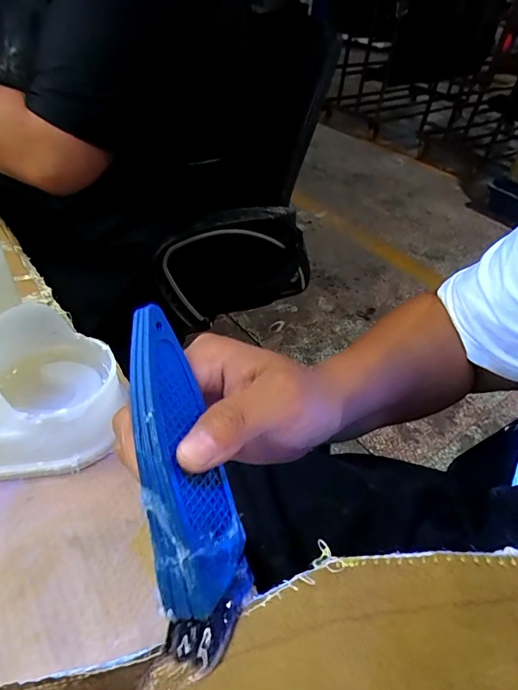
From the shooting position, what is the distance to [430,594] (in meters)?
0.144

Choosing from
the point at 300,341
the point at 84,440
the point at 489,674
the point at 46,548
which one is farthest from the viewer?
the point at 300,341

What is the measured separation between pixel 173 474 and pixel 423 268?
83.52 inches

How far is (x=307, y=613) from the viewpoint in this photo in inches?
6.05

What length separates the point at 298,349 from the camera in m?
1.524

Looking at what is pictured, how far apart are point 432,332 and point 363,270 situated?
167.5 centimetres

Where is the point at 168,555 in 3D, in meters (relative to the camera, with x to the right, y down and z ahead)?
(-0.034, 0.081, 0.169)

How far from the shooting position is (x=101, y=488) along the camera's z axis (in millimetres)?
311

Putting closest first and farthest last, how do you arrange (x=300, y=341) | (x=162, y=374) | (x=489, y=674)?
1. (x=489, y=674)
2. (x=162, y=374)
3. (x=300, y=341)

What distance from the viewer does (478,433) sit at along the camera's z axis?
23.37 inches

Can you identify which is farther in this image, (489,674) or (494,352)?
(494,352)

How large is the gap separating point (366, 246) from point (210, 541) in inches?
83.71

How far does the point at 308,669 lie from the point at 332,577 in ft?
0.094

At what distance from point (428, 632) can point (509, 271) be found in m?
0.234

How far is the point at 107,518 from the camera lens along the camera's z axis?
0.296 meters

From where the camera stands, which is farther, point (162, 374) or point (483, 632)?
point (162, 374)

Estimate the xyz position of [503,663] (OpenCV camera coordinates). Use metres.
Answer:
(0.074, 0.096, 0.134)

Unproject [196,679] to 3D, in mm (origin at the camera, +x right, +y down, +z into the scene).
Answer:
(-22, 118, 156)

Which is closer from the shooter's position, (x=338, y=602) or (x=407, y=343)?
(x=338, y=602)

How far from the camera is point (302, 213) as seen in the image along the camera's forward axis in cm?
231.1

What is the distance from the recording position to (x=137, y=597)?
26.3 centimetres

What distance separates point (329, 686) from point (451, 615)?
4.5 centimetres

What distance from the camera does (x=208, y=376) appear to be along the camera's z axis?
20.4cm
